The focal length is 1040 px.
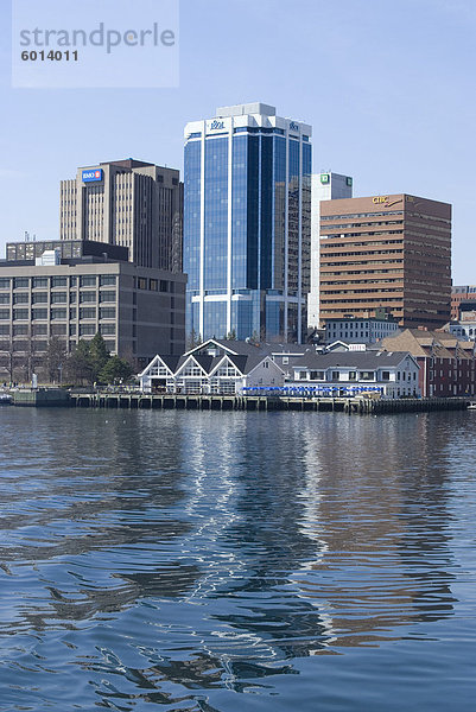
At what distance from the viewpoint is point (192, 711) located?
2142 centimetres

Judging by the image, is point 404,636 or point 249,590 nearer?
point 404,636

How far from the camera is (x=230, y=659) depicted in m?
24.8

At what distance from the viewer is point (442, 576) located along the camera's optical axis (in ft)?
110

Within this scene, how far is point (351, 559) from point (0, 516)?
17.9 metres

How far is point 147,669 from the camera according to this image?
78.6 feet

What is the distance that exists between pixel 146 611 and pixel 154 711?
7.63 m

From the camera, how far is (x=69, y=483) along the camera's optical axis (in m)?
61.0

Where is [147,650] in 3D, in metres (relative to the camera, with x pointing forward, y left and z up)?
(25.39, 2.20, -7.21)

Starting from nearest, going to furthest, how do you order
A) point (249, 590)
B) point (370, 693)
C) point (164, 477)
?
1. point (370, 693)
2. point (249, 590)
3. point (164, 477)

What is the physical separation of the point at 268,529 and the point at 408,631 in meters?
17.0

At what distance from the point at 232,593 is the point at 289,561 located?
206 inches

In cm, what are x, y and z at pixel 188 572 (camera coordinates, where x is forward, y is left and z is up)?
(3428, 165, -715)

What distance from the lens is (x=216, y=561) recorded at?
1430 inches

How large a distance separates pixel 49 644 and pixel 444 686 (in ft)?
31.7

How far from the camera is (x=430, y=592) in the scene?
31125mm

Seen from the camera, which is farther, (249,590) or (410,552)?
(410,552)

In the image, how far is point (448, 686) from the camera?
75.3 ft

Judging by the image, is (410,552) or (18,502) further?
(18,502)

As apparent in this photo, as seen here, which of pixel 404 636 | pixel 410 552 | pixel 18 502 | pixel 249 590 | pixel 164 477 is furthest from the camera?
pixel 164 477

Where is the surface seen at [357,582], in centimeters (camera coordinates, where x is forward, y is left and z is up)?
(3253, -375, -708)

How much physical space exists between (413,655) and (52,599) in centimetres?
1107

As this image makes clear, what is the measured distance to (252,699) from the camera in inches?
875
